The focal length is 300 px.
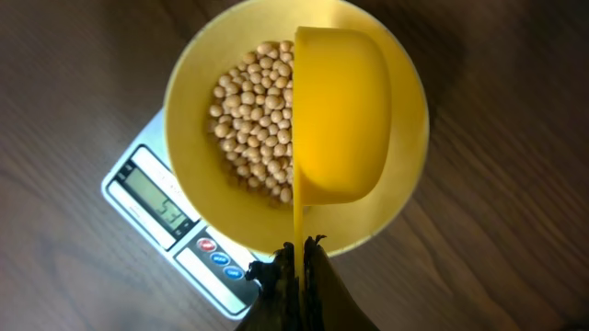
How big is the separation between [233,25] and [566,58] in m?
0.207

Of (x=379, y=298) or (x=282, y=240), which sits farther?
(x=379, y=298)

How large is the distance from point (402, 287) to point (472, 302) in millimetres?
53

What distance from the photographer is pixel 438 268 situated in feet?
0.730

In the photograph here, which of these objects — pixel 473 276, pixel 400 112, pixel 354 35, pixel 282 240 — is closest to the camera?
pixel 354 35

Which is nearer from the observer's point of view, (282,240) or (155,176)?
(282,240)

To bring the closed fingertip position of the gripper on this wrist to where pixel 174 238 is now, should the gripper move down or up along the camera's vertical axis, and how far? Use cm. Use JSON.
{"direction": "down", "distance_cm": 2.1}

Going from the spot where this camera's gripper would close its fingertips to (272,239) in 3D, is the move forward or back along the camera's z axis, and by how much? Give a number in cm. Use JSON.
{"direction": "forward", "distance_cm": 6.1}

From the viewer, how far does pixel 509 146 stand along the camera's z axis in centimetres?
20.1

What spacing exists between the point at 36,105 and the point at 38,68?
28mm

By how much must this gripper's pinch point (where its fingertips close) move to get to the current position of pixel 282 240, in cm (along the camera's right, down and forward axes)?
(-0.4, 0.5, 6.2)

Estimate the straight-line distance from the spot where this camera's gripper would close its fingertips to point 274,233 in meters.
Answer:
0.066

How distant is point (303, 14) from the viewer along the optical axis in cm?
12.9

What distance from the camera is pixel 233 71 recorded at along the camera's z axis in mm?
160

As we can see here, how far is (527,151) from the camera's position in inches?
7.87

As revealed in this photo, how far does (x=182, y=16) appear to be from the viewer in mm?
207

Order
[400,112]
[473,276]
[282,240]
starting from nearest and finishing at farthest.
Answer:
[400,112]
[282,240]
[473,276]

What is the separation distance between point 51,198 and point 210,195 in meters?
0.184

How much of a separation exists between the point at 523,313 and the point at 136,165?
0.306 m

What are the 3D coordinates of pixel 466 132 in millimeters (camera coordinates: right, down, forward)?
(119, -21, 202)

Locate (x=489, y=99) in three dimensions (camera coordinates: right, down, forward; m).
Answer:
(0.131, -0.043, 0.196)

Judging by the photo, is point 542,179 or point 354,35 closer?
point 354,35

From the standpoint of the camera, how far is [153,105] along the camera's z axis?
22.2cm

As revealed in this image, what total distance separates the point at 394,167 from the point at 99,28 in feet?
0.741

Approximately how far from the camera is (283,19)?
0.134 metres

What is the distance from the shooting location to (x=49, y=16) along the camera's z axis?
217mm

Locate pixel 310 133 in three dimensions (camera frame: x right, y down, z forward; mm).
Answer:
(5, -9, 86)
